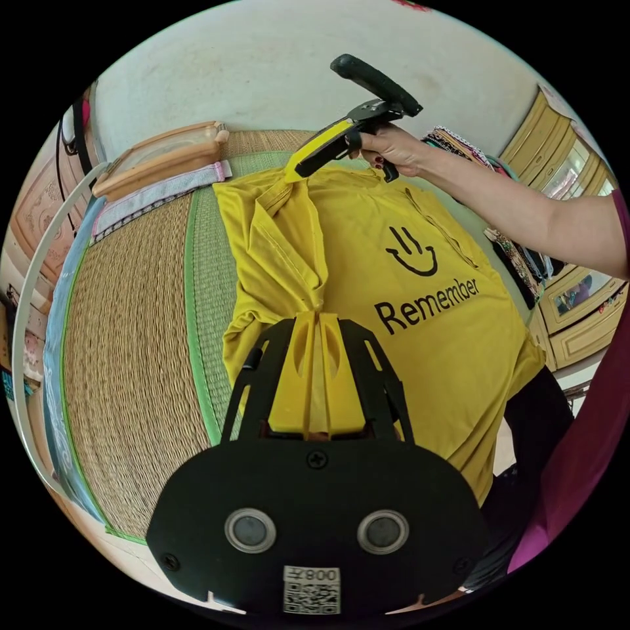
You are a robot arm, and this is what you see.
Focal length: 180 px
Point x=157, y=365 — depth? Use cm. Number only. Answer: 20.7
How far from point x=369, y=321 is point x=184, y=246? Use cm. Number only. Answer: 37.4
Point x=370, y=224 or point x=369, y=321, farther from camera? Answer: point x=370, y=224
Point x=480, y=307 — depth? Use cm. Number only. Answer: 38.8
point x=388, y=306 further from lens than point x=333, y=203
Yes or no? Answer: no
the depth at point x=184, y=246? Use cm. Number only. Answer: 28.9
